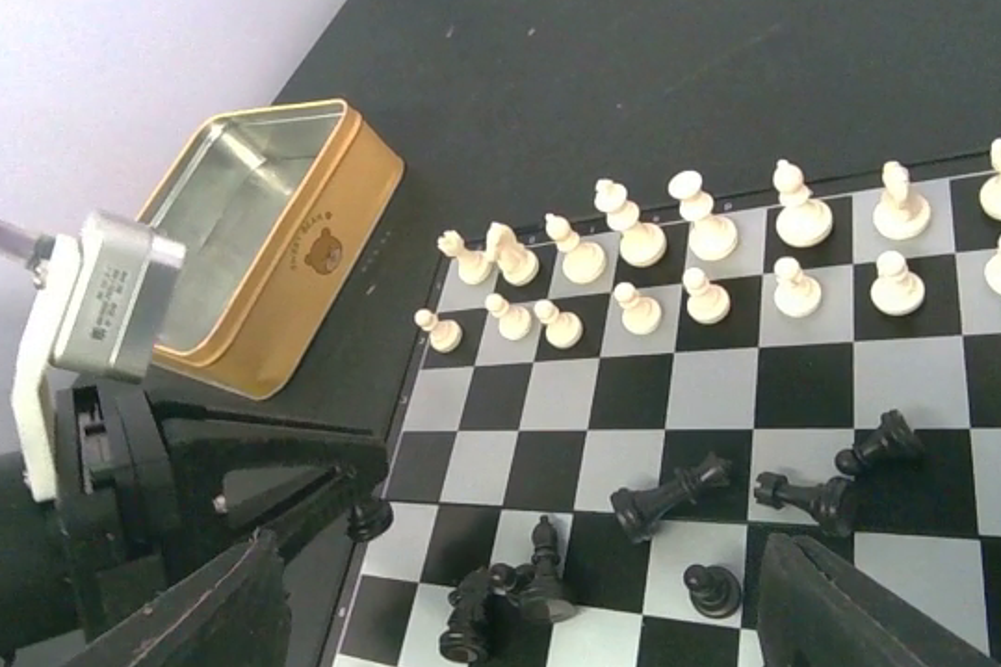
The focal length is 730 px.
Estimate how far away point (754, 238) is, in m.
0.284
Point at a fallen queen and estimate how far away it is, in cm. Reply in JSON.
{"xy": [667, 498], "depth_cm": 23.8}
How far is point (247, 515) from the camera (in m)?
0.239
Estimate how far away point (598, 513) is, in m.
0.261
